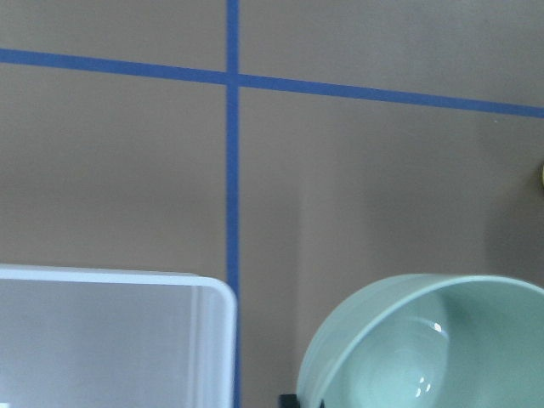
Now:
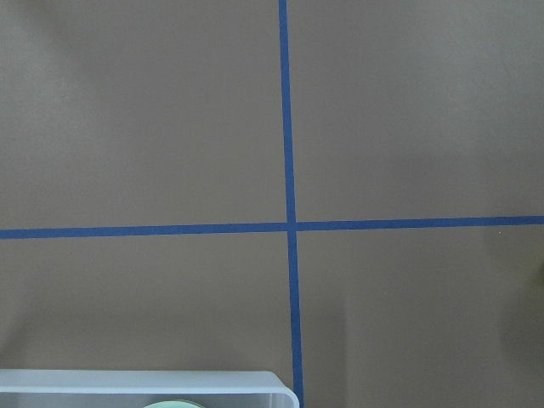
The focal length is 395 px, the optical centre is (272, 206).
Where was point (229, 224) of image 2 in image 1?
[142, 65]
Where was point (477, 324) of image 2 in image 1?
[458, 228]
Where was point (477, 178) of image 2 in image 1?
[475, 49]
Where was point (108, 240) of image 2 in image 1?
out of view
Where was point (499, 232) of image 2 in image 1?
[493, 120]
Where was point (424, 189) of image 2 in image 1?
[412, 54]
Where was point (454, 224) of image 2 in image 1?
[443, 104]
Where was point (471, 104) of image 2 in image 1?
out of view
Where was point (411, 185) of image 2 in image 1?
[397, 46]
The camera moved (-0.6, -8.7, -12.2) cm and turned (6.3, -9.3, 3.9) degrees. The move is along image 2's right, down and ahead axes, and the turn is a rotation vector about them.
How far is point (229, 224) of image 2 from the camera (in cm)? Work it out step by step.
In image 1: (142, 65)
Lens distortion: small
Without the rotation = (142, 65) rotated by (-6.3, 9.3, -3.9) degrees = (206, 123)
Parallax in y = 123 - 224 = -101 px
Pixels from centre = 123 - 206 = -83 px
Depth = (focal length × move down - pixels from centre × move ahead) / parallax = (395 × (-8.7) - (-83) × (-12.2)) / (-101) = (-3436.5 - 1012.6) / (-101) = -4449.1 / (-101) = 44.1 cm
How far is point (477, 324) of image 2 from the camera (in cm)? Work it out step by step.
In image 1: (458, 228)
Lens distortion: small
Without the rotation = (458, 228) rotated by (-6.3, 9.3, -3.9) degrees = (549, 260)
Parallax in x = 549 - 477 = 72 px
Pixels from centre = 549 - 272 = 277 px
Depth = (focal length × move right - pixels from centre × move ahead) / parallax = (395 × (-0.6) - 277 × (-12.2)) / 72 = (-237 - (-3379.4)) / 72 = 3142.4 / 72 = 43.6 cm
